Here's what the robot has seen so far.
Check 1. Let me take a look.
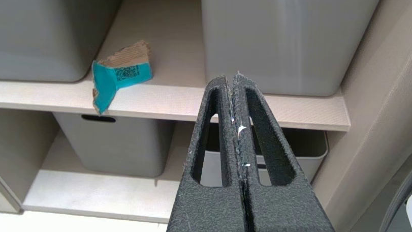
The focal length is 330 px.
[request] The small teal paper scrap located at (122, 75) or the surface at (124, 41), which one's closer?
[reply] small teal paper scrap located at (122, 75)
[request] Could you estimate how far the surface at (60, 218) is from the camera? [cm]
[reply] 87.9
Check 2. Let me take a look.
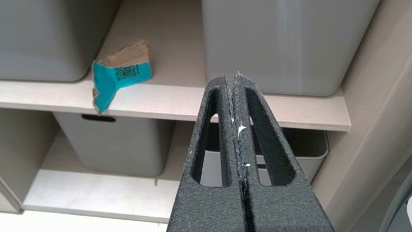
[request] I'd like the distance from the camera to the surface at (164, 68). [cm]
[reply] 61.6
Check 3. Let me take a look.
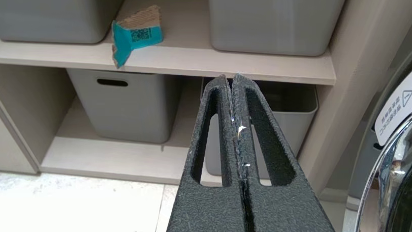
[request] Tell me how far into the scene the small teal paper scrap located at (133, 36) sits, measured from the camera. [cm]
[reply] 64.4
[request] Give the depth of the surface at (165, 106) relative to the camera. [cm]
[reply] 87.8
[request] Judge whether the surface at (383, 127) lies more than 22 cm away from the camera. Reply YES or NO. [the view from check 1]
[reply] YES
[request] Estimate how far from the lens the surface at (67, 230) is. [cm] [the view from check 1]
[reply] 86.1
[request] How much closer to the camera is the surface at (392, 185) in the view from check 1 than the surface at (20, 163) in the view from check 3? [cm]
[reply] 48.6
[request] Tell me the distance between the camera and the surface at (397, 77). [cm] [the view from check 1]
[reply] 40.0
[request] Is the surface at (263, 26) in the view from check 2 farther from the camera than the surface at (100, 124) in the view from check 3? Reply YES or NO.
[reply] NO
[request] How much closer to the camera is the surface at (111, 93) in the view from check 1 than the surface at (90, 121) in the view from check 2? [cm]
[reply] 16.5
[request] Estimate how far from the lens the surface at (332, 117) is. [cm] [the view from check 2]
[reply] 54.2
